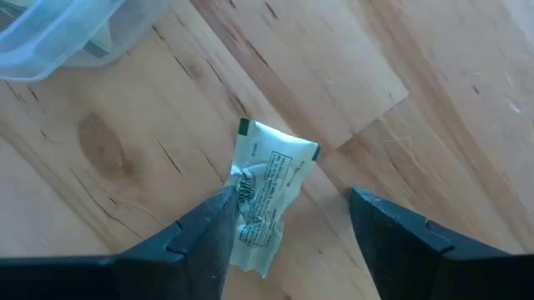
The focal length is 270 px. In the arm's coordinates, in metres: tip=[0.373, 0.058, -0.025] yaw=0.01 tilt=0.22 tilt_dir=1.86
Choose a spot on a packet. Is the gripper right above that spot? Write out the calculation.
Packet: pixel (269, 193)
Going straight down, the gripper lands at: (296, 196)
Gap right in the image ≈ -0.010 m
Gap up in the image ≈ 0.006 m
Image right, in the arm's axes = (cos(yaw), sin(yaw)) = (cos(0.01), sin(0.01)) = (1.000, 0.010)
Image up, in the arm's axes = (-sin(yaw), cos(yaw)) = (-0.010, 1.000)
Move = gap right × image right + gap up × image up = -0.010 × (1.000, 0.010) + 0.006 × (-0.010, 1.000) = (-0.010, 0.006) m
Goal = tip + move = (0.373, 0.058) + (-0.010, 0.006) = (0.363, 0.064) m
Length of the move = √((-0.010)² + 0.006²) = 0.012 m
Lined up (within 0.02 m)? 0.012 < 0.02, so yes
